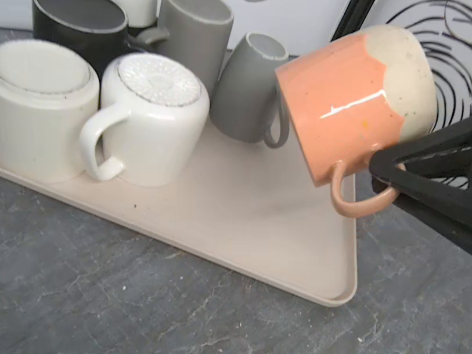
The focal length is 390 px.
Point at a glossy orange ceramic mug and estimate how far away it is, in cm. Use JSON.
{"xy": [356, 90], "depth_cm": 24.7}
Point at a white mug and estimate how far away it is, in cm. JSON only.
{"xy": [39, 86], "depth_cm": 29.1}
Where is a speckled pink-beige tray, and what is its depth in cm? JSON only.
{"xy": [244, 212], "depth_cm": 40.4}
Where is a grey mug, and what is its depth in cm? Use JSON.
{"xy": [248, 103], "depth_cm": 44.8}
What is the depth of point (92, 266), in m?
0.308
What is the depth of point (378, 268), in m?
0.428
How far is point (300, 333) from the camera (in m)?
0.340
